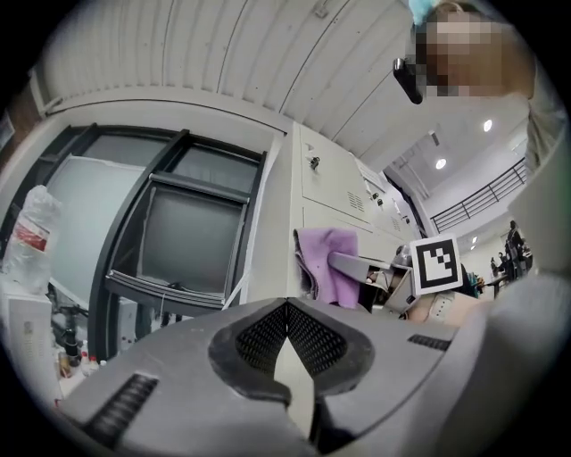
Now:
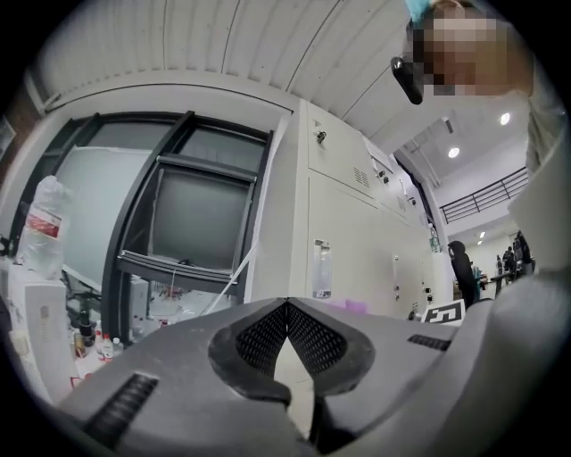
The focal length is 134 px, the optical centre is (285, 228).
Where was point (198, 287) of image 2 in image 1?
[188, 313]
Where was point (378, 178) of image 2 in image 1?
[372, 200]
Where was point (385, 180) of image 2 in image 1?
[379, 202]
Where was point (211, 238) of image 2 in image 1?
[202, 261]
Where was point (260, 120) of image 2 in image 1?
[253, 141]
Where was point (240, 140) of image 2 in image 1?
[233, 160]
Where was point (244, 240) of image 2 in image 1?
[236, 264]
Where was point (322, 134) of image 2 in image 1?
[316, 159]
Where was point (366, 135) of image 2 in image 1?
[356, 154]
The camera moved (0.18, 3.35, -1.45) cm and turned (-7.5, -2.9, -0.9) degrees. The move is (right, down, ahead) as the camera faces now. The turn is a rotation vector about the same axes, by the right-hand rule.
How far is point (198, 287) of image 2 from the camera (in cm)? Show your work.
Same point in image 1: (188, 313)
Lens distortion: too large to triangulate
Estimated depth ≈ 72.3 cm
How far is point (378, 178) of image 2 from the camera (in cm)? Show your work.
Same point in image 1: (372, 200)
Lens distortion: too large to triangulate
Estimated depth ≈ 46.8 cm
